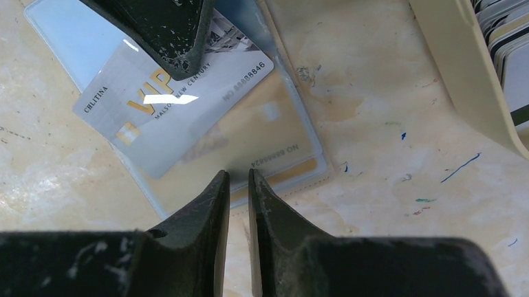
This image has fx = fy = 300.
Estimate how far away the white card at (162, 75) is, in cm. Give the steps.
Real size ≈ 5.5 cm
Edge pixels: (128, 39), (211, 126)
Size in pixels = √((211 − 128)² + (126 − 39)²) = 120 px
Depth = focal length × real size / size in pixels = 300 × 5.5 / 120 = 13.8 cm
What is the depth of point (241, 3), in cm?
13.0
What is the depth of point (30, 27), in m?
0.145
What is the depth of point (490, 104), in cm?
10.9
